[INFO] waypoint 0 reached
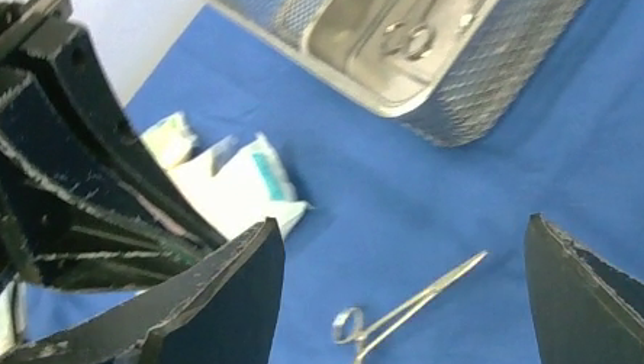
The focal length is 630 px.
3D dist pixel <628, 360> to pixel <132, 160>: 19.9 cm
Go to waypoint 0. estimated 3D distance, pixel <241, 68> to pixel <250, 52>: 1.8 cm
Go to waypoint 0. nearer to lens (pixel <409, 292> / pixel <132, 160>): Pixel <132, 160>
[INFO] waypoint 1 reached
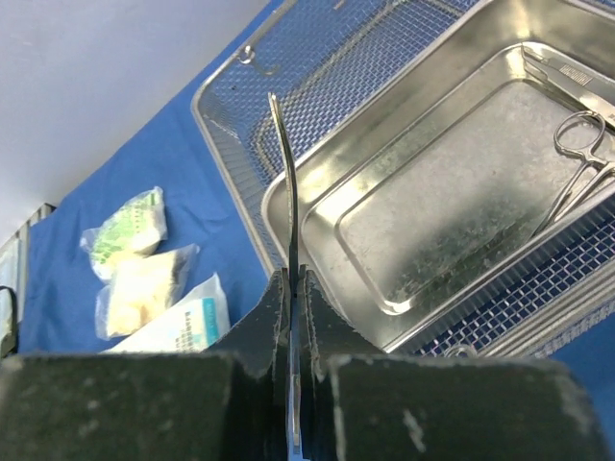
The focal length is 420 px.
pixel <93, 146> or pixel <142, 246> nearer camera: Pixel <142, 246>
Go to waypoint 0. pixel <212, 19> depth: 72.4 cm
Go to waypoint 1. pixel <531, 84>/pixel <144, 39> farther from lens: Pixel <144, 39>
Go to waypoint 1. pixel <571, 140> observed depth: 25.6 cm
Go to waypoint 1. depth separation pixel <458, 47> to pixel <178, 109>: 25.2 cm
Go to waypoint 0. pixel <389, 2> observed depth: 48.8 cm
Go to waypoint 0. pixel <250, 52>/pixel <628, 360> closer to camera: Pixel <628, 360>
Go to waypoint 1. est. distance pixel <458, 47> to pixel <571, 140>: 10.0 cm
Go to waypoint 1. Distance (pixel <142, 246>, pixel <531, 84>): 37.2 cm
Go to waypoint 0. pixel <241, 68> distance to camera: 62.4 cm
